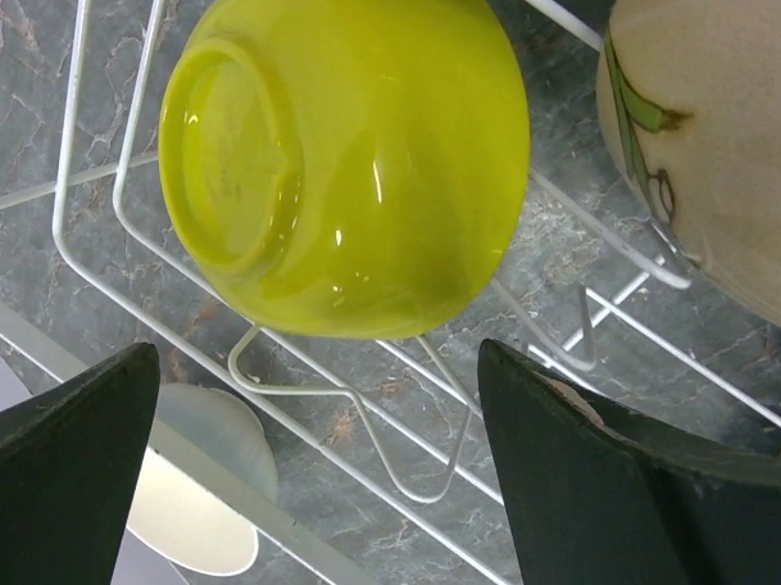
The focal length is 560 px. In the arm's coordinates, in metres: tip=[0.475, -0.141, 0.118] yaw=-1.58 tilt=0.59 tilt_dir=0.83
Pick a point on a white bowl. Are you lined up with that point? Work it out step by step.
White bowl: at (194, 508)
Going straight down, the gripper lands at: (425, 219)
Error right in the image ≈ -0.116 m
Error up in the image ≈ -0.195 m
Image right, in the arm's axes = (cos(yaw), sin(yaw)) = (cos(-1.58), sin(-1.58)) = (-0.009, -1.000)
Image up, in the arm's axes = (-sin(yaw), cos(yaw)) = (1.000, -0.009)
Move = error right * image right + error up * image up = -0.116 * (-0.009, -1.000) + (-0.195) * (1.000, -0.009) = (-0.194, 0.118) m
Target = tip + move = (0.475, -0.141) + (-0.194, 0.118) = (0.281, -0.023) m
Length of the move = sqrt((-0.194)^2 + 0.118^2) = 0.227 m
Lined up (within 0.02 m)? 0.227 >= 0.02, so no
